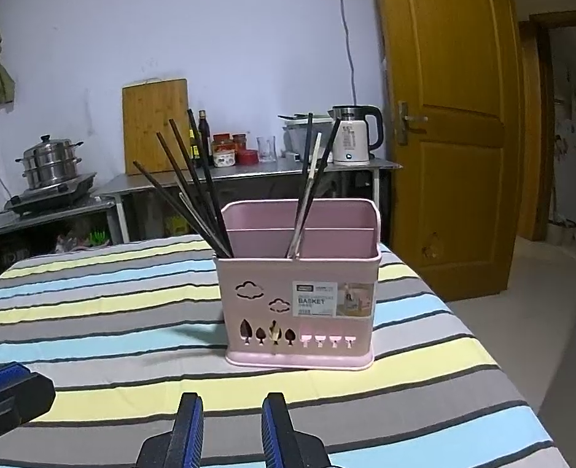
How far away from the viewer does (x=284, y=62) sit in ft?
5.643

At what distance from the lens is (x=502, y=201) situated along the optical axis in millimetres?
1786

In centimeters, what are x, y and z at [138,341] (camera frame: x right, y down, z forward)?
(-16.8, 11.9, 38.9)

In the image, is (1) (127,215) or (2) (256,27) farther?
(2) (256,27)

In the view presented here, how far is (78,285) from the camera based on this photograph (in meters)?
0.553

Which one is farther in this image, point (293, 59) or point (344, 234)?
point (293, 59)

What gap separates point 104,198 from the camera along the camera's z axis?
4.281 ft

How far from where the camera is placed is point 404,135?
5.099ft

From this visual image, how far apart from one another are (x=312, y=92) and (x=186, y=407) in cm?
185.8

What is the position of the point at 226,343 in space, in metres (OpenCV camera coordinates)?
(-0.065, 0.116, 0.388)

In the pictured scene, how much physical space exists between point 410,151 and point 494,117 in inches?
21.88

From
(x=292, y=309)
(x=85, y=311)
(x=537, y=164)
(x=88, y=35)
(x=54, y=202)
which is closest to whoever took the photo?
(x=292, y=309)

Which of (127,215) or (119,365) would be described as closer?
(119,365)

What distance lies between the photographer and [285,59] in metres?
1.720

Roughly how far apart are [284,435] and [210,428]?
0.211 metres

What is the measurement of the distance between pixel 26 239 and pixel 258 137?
116.6 cm

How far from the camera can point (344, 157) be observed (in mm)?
1452

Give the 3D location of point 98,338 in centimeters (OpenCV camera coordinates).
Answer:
(-22.5, 11.9, 39.8)

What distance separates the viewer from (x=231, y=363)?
351mm

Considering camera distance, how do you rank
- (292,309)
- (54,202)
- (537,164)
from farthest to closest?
(537,164) > (54,202) > (292,309)

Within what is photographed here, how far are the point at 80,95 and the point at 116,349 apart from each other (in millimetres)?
1643

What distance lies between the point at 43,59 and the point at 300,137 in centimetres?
131.8

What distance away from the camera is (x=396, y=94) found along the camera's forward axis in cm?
150.4
